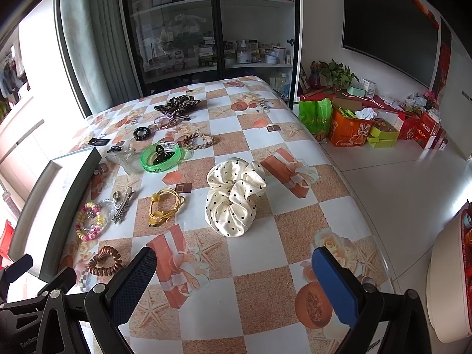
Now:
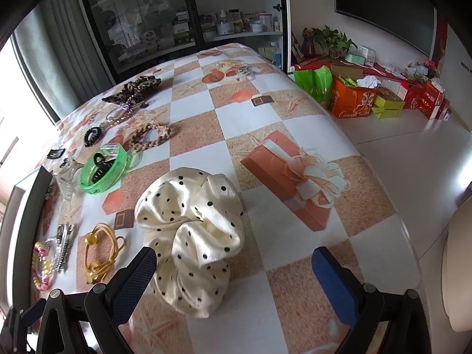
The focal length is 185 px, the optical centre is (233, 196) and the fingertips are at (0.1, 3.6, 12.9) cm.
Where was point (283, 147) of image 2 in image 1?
[284, 157]
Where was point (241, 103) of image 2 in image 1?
[260, 128]
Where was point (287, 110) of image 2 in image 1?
[289, 136]
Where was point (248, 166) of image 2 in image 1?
[264, 165]
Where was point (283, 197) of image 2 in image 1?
[283, 182]
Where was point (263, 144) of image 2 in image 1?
[273, 154]
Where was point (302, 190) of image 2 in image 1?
[293, 179]
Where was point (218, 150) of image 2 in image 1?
[246, 155]
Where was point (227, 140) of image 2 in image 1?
[251, 150]
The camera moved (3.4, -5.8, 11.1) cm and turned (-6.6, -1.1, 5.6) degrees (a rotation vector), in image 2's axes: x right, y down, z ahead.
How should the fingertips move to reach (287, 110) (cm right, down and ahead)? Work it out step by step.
Match in image 1: (289, 136)
Lens distortion: too large to triangulate
Depth ~ 18.9 cm
Right of the camera ~ 6.2 cm
Down from the camera ~ -9.9 cm
Offset = (right, down, depth) - fingertips = (6.2, -9.9, 18.9) - (0.1, 3.6, 12.9) = (6.1, -13.5, 6.0) cm
Would closing now pinch that exact spot? no
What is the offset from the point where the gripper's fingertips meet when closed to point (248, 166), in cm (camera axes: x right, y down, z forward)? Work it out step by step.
Match in image 1: (264, 165)
Lens distortion: small
Without the rotation = (264, 165) rotated by (6.6, 1.1, -5.6) degrees = (264, 139)
Parallax in y = 139 - 166 = -27 px
Pixels from centre = 139 - 196 = -57 px
Depth = (focal length * move down - pixels from centre * move ahead) / parallax = (185 * (-5.8) - (-57) * 11.1) / (-27) = (-1073 - (-632.7)) / (-27) = -440.3 / (-27) = 16.3 cm
Right of the camera = (x - centre x) * depth / focal length = (248 - 233) * 16.3 / 185 = 1.3 cm
Down from the camera = (y - centre y) * depth / focal length = (166 - 196) * 16.3 / 185 = -2.6 cm
Offset = (right, down, depth) - fingertips = (1.3, -2.6, 16.3) - (0.1, 3.6, 12.9) = (1.2, -6.2, 3.4) cm
Would closing now pinch that exact spot? no
